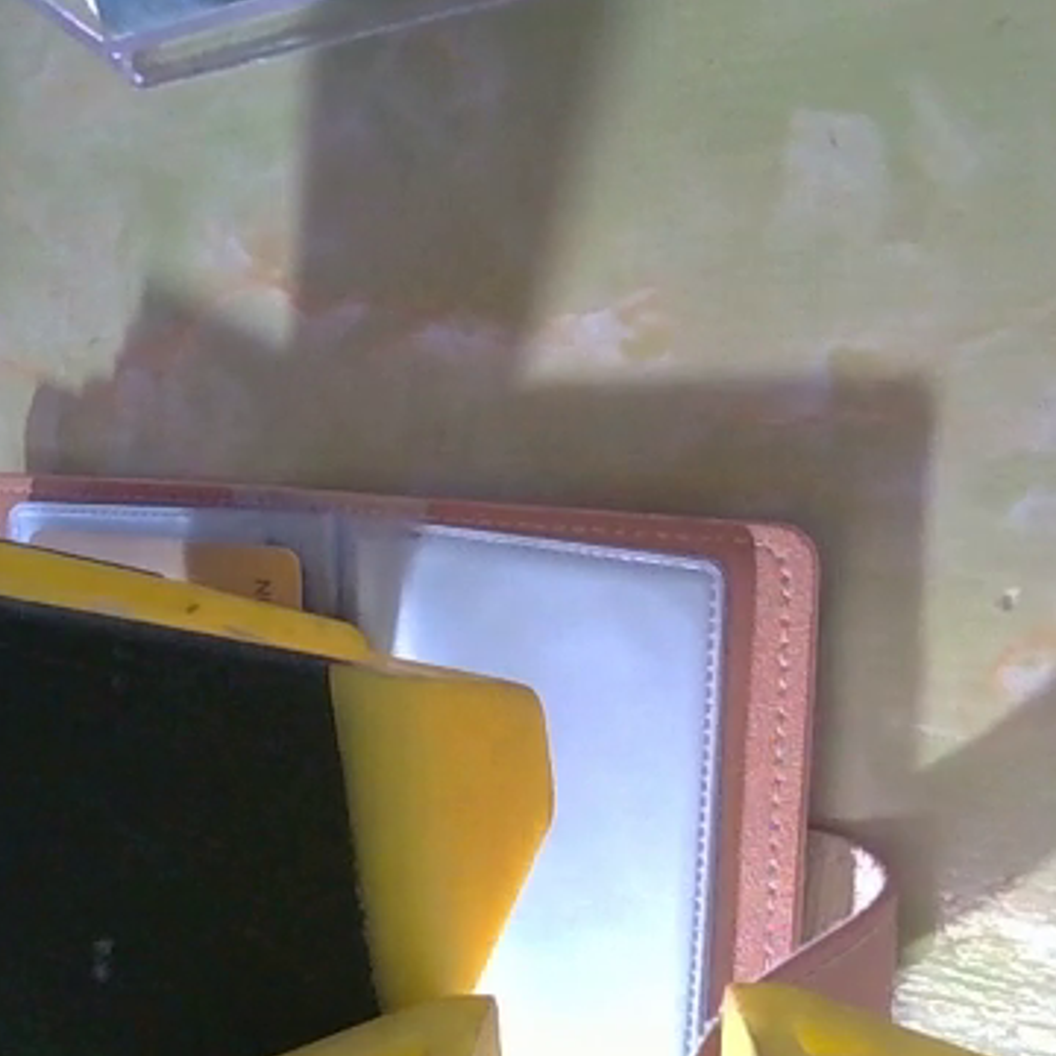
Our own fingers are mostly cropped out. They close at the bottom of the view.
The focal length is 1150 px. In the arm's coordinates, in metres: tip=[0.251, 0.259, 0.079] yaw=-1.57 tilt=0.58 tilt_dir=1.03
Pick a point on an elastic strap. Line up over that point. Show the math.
Elastic strap: at (852, 904)
Going straight down, the gripper lands at: (854, 804)
Gap right in the image ≈ 0.000 m
Gap up in the image ≈ -0.013 m
Image right, in the arm's axes = (cos(yaw), sin(yaw)) = (cos(-1.57), sin(-1.57)) = (0.001, -1.000)
Image up, in the arm's axes = (-sin(yaw), cos(yaw)) = (1.000, 0.001)
Move = gap right * image right + gap up * image up = 0.000 * (0.001, -1.000) + (-0.013) * (1.000, 0.001) = (-0.013, 0.000) m
Goal = tip + move = (0.251, 0.259) + (-0.013, 0.000) = (0.238, 0.259) m
Distance to move = sqrt((-0.013)^2 + 0.000^2) = 0.013 m
Lined up before moving (within 0.02 m)? 0.013 < 0.02, so yes
